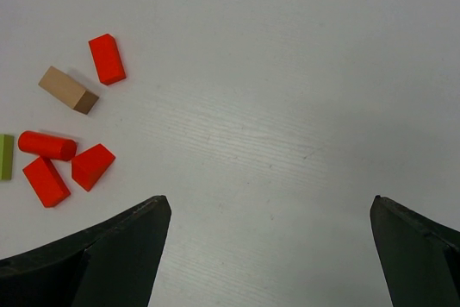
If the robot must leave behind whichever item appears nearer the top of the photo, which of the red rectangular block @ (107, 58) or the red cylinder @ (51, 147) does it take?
the red cylinder
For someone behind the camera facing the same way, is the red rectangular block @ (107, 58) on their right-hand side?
no
